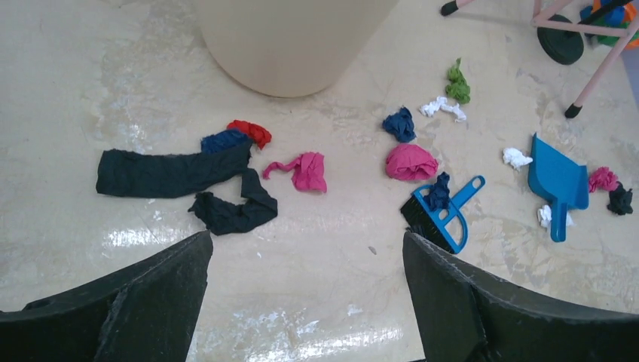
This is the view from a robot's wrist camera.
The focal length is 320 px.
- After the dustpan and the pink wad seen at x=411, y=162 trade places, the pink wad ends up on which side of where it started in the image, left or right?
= right
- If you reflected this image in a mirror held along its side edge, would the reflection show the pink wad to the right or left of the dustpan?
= right
